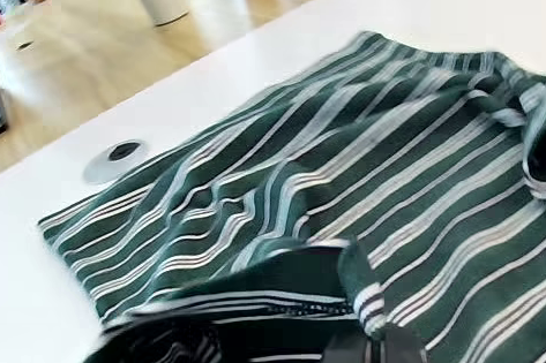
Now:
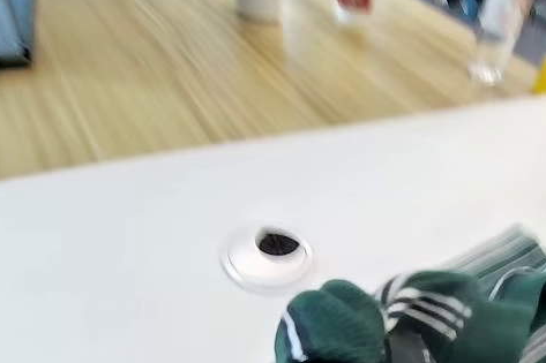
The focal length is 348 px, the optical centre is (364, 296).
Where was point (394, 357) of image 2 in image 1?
on the gripper
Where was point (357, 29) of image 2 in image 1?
out of view
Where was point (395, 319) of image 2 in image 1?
on the gripper
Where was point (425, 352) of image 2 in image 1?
on the gripper
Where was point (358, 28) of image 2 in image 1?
out of view
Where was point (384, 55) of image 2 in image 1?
out of view
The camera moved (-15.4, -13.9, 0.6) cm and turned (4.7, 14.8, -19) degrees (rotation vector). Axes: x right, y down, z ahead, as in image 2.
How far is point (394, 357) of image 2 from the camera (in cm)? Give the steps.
Match in image 1: it moves with the camera, so can't triangulate
Depth by eye: about 7.3 cm
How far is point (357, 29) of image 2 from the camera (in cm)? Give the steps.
Match in image 1: out of view, so can't triangulate
Depth by eye: about 55.9 cm
